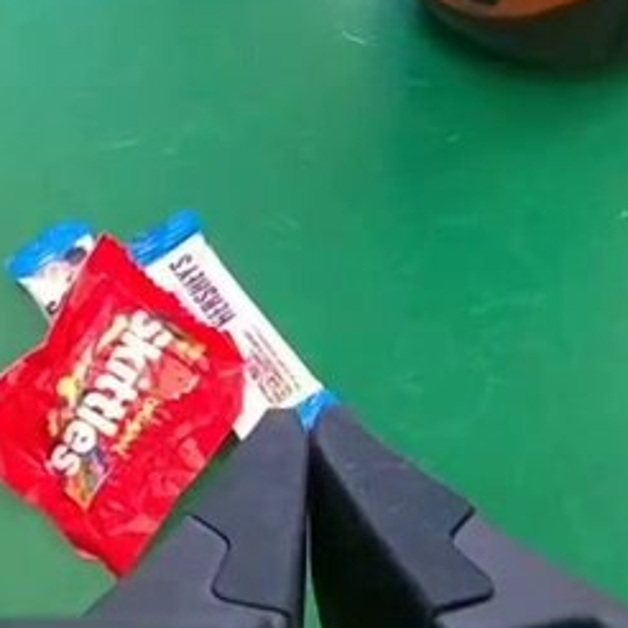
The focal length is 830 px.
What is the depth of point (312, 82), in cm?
33.0
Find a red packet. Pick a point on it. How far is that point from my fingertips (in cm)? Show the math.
Where the fingertips would meet: at (313, 443), depth: about 10.9 cm
Red packet: at (98, 427), depth: about 24.9 cm
Ahead = object depth - fingertip depth = 24.9 - 10.9 = 14.0 cm
Right of the fingertips: about -5.1 cm
Down from the fingertips: about 1.9 cm
Straight-line distance = sqrt(ahead^2 + right^2 + down^2) = sqrt(14.0^2 + (-5.1)^2 + 1.9^2) = 15.0 cm
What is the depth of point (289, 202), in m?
0.303
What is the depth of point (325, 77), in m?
0.331
